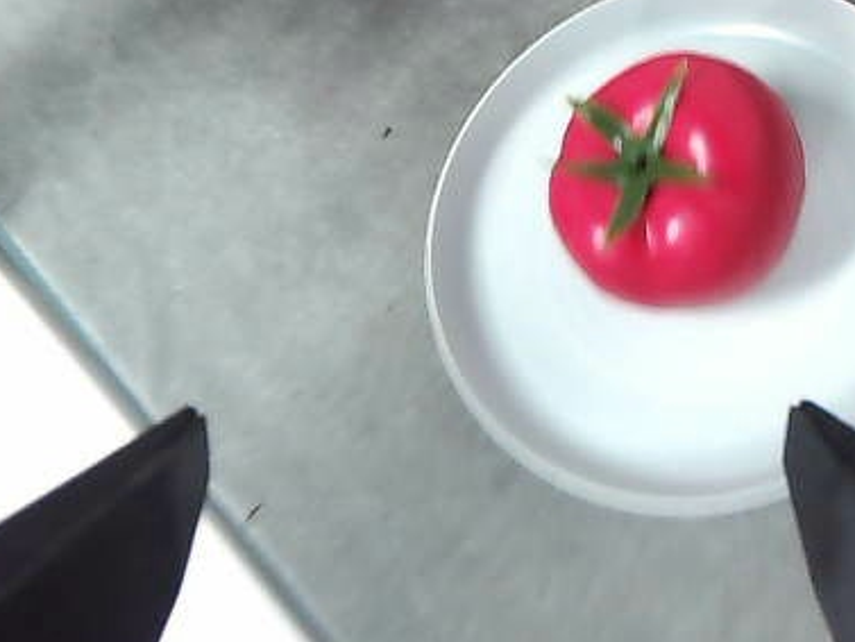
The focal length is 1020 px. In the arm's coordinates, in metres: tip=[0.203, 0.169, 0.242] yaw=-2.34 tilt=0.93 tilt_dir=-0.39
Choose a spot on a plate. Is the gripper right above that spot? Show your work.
Plate: at (642, 409)
Spot straight below the gripper: (827, 604)
Offset right in the image ≈ -0.049 m
Offset up in the image ≈ 0.061 m
Image right, in the arm's axes = (cos(yaw), sin(yaw)) = (cos(-2.34), sin(-2.34)) = (-0.696, -0.718)
Image up, in the arm's axes = (-sin(yaw), cos(yaw)) = (0.718, -0.696)
Move = offset right × image right + offset up × image up = -0.049 × (-0.696, -0.718) + 0.061 × (0.718, -0.696) = (0.078, -0.007) m
Goal = tip + move = (0.203, 0.169) + (0.078, -0.007) = (0.281, 0.162) m
Distance to move = √(0.078² + (-0.007)²) = 0.078 m
Lined up (within 0.02 m)? 0.078 ≥ 0.02, so no
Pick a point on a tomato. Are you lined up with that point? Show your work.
Tomato: at (688, 223)
Spot straight below the gripper: (827, 604)
Offset right in the image ≈ -0.015 m
Offset up in the image ≈ 0.099 m
Image right, in the arm's axes = (cos(yaw), sin(yaw)) = (cos(-2.34), sin(-2.34)) = (-0.696, -0.718)
Image up, in the arm's axes = (-sin(yaw), cos(yaw)) = (0.718, -0.696)
Move = offset right × image right + offset up × image up = -0.015 × (-0.696, -0.718) + 0.099 × (0.718, -0.696) = (0.082, -0.058) m
Goal = tip + move = (0.203, 0.169) + (0.082, -0.058) = (0.285, 0.111) m
Distance to move = √(0.082² + (-0.058)²) = 0.100 m
Lined up (within 0.02 m)? 0.100 ≥ 0.02, so no
